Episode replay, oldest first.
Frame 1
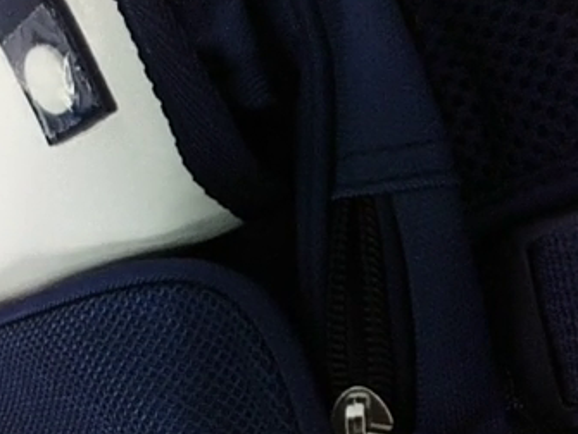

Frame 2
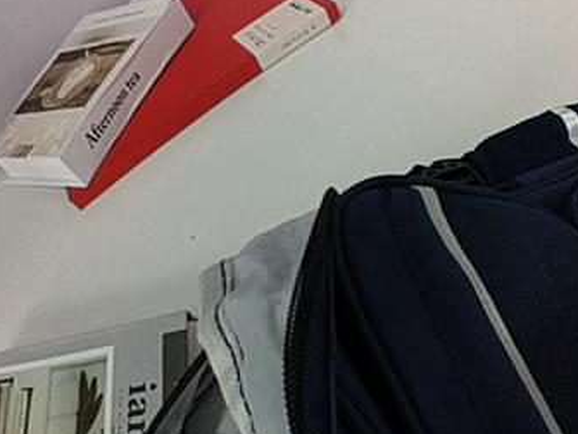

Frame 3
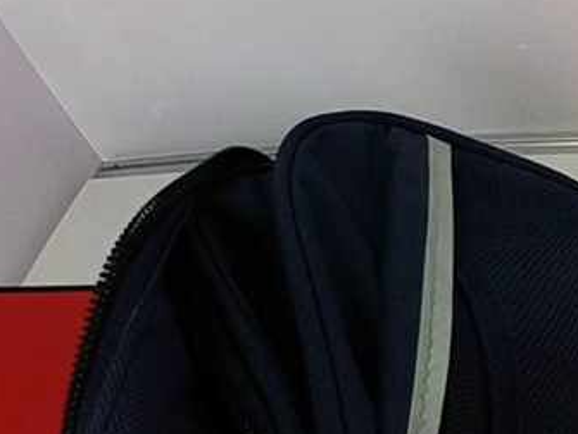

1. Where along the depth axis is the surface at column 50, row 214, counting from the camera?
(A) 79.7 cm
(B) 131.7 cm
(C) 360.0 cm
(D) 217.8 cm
A
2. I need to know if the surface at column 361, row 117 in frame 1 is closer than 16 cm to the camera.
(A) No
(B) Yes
B
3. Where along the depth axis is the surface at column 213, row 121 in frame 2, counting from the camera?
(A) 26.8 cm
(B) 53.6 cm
B
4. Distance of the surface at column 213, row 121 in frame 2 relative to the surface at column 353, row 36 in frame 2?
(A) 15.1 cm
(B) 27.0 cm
A
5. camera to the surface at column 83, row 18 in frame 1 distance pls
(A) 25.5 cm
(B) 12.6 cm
B
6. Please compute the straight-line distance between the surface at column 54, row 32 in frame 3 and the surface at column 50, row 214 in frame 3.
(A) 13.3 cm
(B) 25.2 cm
B
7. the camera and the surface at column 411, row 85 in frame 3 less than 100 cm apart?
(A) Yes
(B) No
A
